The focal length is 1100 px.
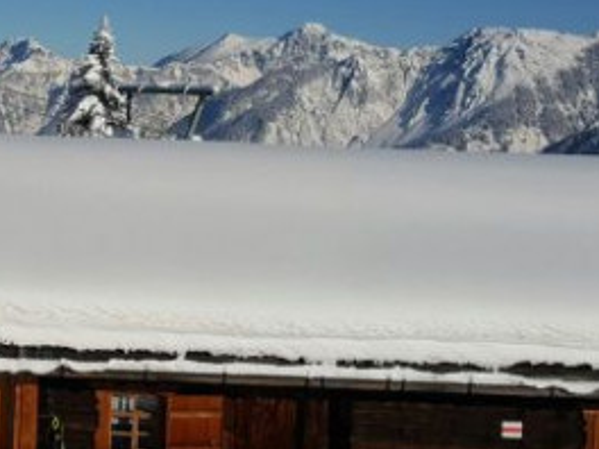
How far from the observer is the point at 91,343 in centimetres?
1103

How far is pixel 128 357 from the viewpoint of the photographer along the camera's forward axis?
11.1m

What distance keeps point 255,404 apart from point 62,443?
2.21 meters

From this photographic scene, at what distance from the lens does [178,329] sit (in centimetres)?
1132

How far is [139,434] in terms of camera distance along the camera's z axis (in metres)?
12.6

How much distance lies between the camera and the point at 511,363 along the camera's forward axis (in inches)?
462

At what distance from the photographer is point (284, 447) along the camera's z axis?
1266 centimetres

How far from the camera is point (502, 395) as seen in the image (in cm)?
1190

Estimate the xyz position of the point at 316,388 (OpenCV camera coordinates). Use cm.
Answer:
(17, 183, 1239)

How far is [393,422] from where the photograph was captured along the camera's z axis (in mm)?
12978

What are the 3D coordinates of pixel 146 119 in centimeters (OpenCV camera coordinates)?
(-623, -427, 4400)

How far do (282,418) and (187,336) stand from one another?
1.93m

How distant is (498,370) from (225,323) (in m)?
2.87

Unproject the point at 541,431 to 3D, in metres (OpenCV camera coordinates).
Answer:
(2.77, 2.41, 13.21)

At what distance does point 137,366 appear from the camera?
11108mm
